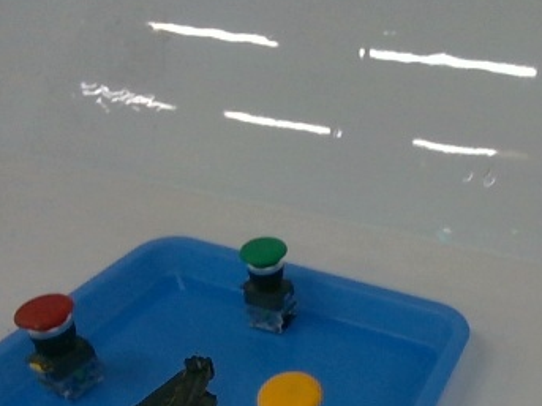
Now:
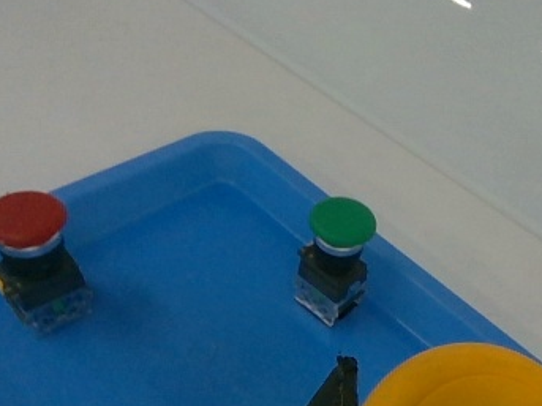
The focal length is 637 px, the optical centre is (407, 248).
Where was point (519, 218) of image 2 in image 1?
[397, 233]
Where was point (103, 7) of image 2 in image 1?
[29, 194]
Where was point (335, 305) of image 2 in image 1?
[278, 314]
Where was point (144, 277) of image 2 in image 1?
[134, 347]
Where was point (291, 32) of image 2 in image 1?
[184, 165]
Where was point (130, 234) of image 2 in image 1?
[113, 326]
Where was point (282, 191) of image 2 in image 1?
[215, 262]
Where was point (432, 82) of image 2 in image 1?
[301, 162]
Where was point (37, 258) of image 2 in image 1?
[59, 335]
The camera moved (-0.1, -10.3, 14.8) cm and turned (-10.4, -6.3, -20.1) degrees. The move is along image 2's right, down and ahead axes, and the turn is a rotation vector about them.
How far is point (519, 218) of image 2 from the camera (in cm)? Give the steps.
Match in image 1: (397, 233)
Lens distortion: small
Without the rotation = (397, 233) rotated by (10.4, 6.3, 20.1) degrees = (493, 127)
Shift in y = 127 - 218 = -91 px
Pixels from centre = 127 - 248 = -121 px
Depth = (focal length × move down - pixels from centre × move ahead) / shift = (637 × (-10.3) - (-121) × 14.8) / (-91) = (-6561.1 - (-1790.8)) / (-91) = -4770.3 / (-91) = 52.4 cm
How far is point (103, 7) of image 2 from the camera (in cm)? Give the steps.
Match in image 1: (29, 194)
Lens distortion: small
Without the rotation = (29, 194) rotated by (10.4, 6.3, 20.1) degrees = (162, -33)
Shift in x = 162 - 103 = 59 px
Pixels from centre = 162 - 407 = -245 px
Depth = (focal length × move right - pixels from centre × move ahead) / shift = (637 × (-0.1) - (-245) × 14.8) / 59 = (-63.7 - (-3626)) / 59 = 3562.3 / 59 = 60.4 cm
